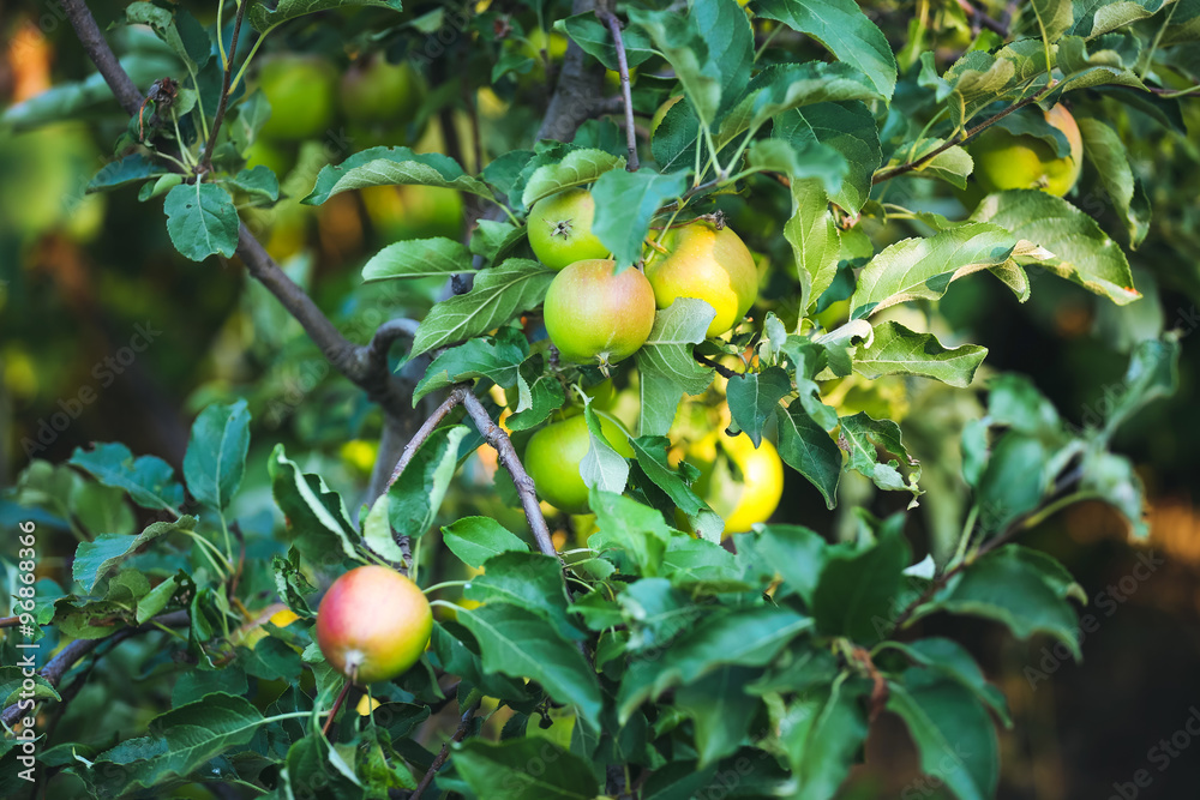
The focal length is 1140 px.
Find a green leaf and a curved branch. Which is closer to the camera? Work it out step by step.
Green leaf: pixel (711, 651), depth ~ 50.2 cm
Curved branch: pixel (958, 140), depth ~ 68.8 cm
Depths: 50.2 < 68.8
Closer to the camera: green leaf
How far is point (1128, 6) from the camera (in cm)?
64.8
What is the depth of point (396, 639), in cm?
55.0
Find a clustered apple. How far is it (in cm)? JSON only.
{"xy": [1029, 157], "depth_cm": 76.4}
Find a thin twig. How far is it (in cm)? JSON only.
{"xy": [988, 547], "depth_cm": 51.5}
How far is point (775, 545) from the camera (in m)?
0.53
